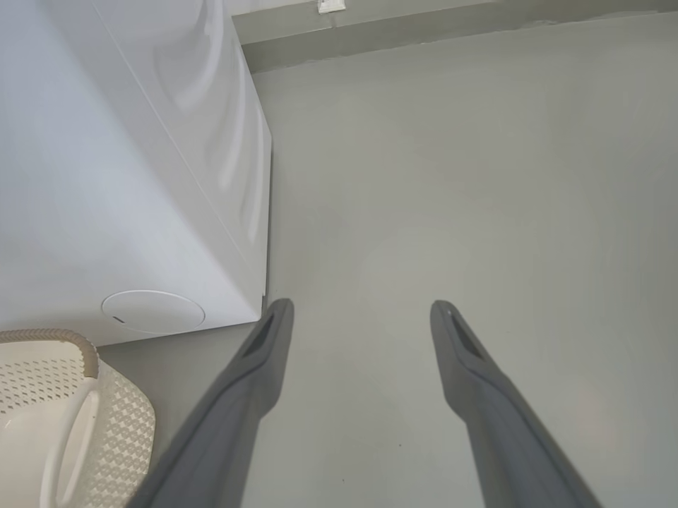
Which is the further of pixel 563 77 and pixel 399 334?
pixel 563 77

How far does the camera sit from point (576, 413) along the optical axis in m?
0.351

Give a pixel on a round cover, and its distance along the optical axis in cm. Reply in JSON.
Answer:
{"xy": [152, 312], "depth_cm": 40.9}

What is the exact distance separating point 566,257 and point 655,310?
0.404 ft

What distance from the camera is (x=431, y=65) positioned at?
88.5 cm

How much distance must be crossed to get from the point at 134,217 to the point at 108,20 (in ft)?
0.459

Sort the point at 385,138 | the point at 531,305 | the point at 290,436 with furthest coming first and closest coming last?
the point at 385,138 > the point at 531,305 > the point at 290,436

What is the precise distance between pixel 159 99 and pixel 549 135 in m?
0.659

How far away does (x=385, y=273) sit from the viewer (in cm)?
50.5

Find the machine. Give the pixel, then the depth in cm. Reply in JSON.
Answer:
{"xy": [76, 177], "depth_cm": 26.5}

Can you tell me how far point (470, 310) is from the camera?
44.7cm

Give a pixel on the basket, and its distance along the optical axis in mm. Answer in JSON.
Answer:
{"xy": [6, 394], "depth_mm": 433}

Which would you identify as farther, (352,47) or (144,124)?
(352,47)

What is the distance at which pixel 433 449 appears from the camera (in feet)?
1.147

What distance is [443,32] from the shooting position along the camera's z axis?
37.58 inches

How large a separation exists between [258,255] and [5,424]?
1.338 feet

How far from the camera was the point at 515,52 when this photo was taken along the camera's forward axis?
0.873m

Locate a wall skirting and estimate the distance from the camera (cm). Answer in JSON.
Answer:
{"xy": [465, 28], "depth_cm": 94.8}

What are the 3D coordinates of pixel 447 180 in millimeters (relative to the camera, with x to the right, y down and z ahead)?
(187, -127, 612)

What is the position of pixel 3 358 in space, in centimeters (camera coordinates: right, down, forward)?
(-37.8, 11.8, 38.0)

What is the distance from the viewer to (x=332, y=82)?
2.959 feet
